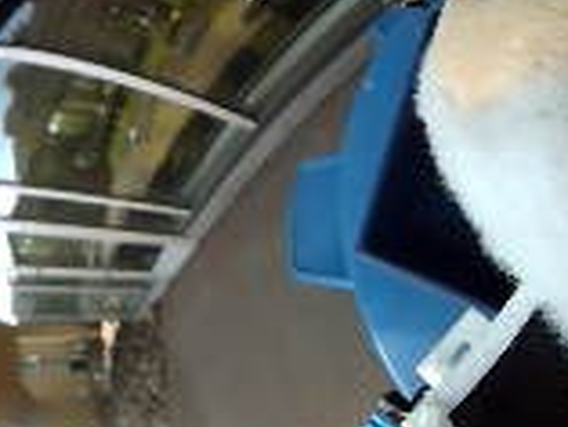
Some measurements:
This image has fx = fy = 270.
For this image, determine the depth of the point at (117, 265). Roughly 10.3 ft.
Is the point at (164, 208) less than 20 ft out from the lens? True or false? True.
Report the depth difference of the point at (160, 251) with respect to the point at (139, 204). Roughly 2.5 ft.
I'd like to know the distance between the point at (208, 392) and the point at (117, 265). Roughly 5.9 ft.
Please tell me the depth of the point at (208, 392) as seen from the camera. Roughly 8.1 ft.
Please report the distance between the lens and the point at (399, 291). Roughly 1.3 ft.
distance from camera to the point at (298, 37)? Roughly 5.1 ft.
